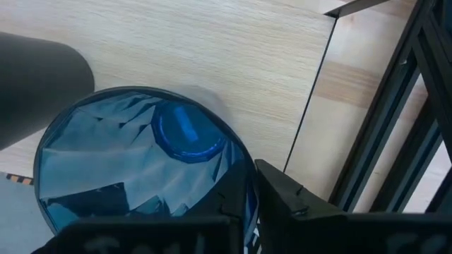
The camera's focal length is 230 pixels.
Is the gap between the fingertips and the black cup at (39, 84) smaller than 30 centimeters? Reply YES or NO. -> YES
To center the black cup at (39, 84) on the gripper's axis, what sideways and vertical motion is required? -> 11.8 centimeters left / 3.4 centimeters up
